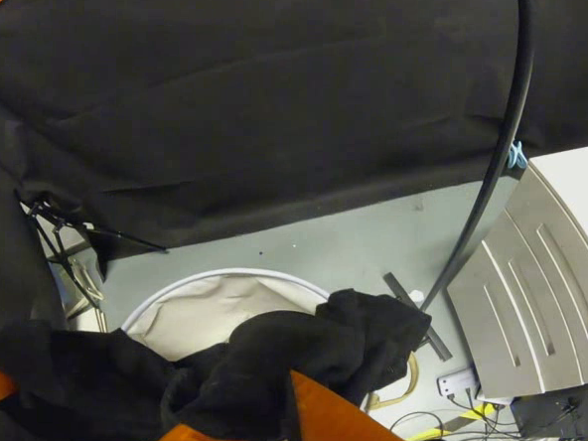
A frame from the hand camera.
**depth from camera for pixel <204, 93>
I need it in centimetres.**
68.0cm

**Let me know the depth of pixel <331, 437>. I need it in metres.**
0.079m

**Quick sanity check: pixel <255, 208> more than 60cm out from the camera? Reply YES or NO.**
YES

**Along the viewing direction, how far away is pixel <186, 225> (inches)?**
42.8in

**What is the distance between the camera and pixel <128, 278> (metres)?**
1.096m

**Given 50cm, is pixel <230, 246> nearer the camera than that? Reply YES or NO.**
NO

